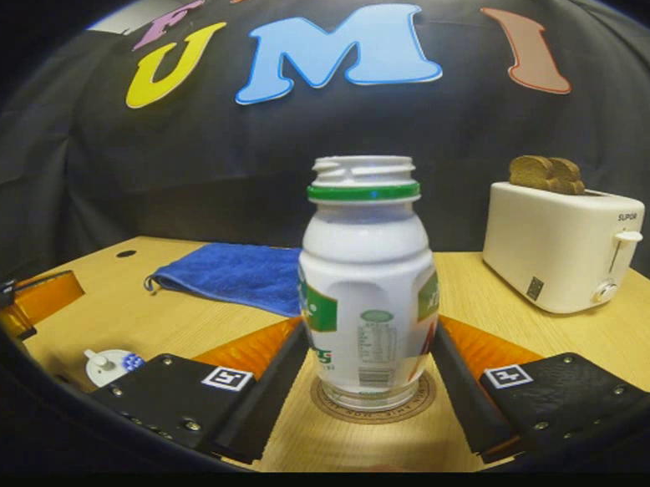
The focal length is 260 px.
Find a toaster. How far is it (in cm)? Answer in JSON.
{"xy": [562, 236], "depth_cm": 16.5}
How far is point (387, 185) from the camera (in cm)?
8.9
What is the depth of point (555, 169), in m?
0.203
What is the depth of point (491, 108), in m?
0.282
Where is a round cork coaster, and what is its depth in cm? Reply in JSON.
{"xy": [418, 403], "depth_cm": 13.2}
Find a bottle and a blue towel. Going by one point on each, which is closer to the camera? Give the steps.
Bottle: at (366, 268), depth ~ 9.1 cm
Blue towel: at (243, 274), depth ~ 29.9 cm
Depths: 9.1 < 29.9
Closer to the camera: bottle
